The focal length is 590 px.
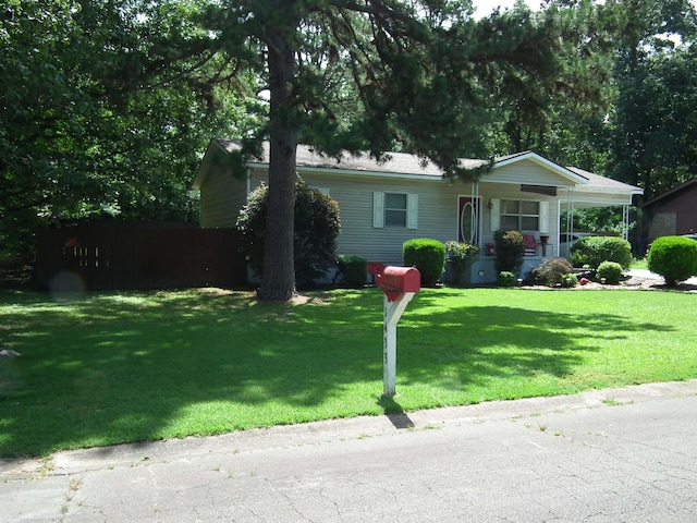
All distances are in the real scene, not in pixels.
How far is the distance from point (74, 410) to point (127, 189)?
8.35 m

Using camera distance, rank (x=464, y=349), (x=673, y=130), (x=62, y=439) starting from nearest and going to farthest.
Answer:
(x=62, y=439) < (x=464, y=349) < (x=673, y=130)

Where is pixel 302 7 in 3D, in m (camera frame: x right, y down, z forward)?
(-0.90, -4.96, 11.45)

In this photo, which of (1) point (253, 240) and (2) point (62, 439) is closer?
(2) point (62, 439)

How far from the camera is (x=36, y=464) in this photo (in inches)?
170

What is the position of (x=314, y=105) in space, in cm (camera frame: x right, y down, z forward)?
(-73, -332, 1248)

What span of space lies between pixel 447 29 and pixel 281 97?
405 cm

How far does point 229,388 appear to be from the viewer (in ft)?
20.7

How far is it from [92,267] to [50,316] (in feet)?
18.2

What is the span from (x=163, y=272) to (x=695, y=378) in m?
14.2

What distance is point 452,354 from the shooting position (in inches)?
323

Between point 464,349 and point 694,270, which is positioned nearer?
point 464,349

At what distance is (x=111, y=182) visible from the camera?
12.0 meters

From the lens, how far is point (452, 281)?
20188 mm

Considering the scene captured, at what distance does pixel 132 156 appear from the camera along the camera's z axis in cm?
1391

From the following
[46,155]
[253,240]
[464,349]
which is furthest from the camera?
[253,240]

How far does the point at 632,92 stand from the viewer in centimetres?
3859

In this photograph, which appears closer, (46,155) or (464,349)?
(464,349)

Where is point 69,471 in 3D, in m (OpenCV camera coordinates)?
(-2.01, 1.51, 4.22)

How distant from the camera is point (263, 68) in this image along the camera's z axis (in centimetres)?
1215

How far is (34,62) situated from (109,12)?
6.09 m

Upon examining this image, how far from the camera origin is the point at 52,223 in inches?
683

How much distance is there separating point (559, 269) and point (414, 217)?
5207 millimetres
